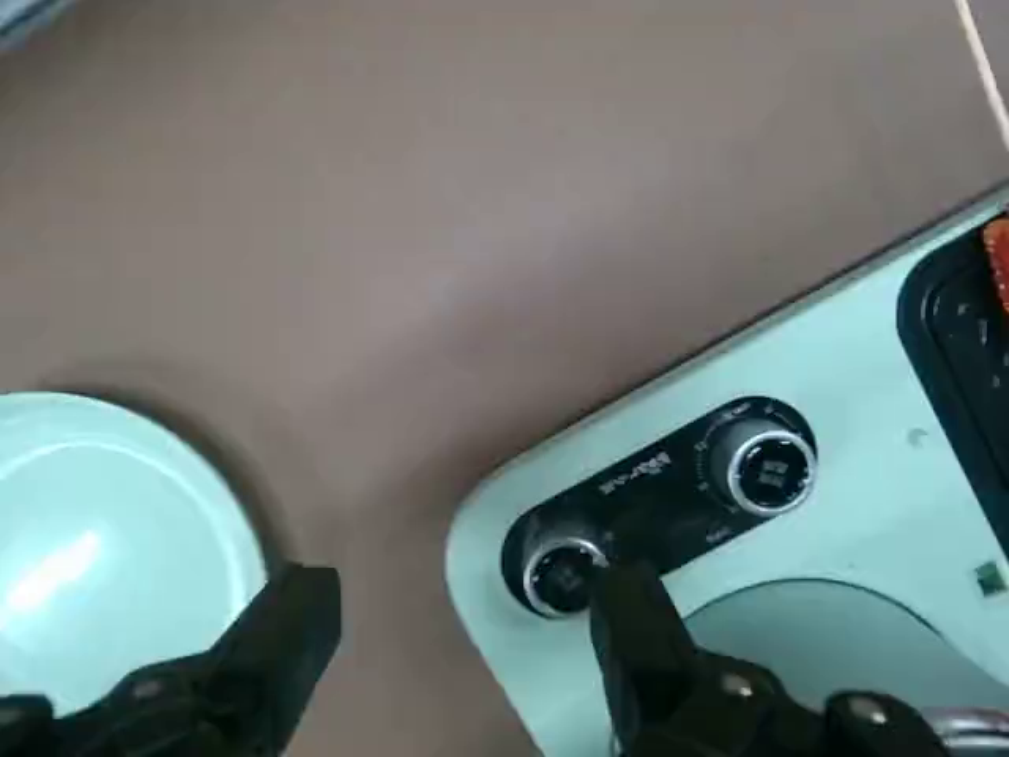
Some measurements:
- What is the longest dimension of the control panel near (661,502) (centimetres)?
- 13 centimetres
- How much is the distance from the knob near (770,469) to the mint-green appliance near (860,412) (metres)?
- 0.05 metres
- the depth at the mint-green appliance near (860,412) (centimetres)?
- 22 centimetres
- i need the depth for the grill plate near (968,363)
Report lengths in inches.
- 9 inches
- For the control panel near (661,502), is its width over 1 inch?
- Yes
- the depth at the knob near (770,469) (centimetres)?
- 21 centimetres
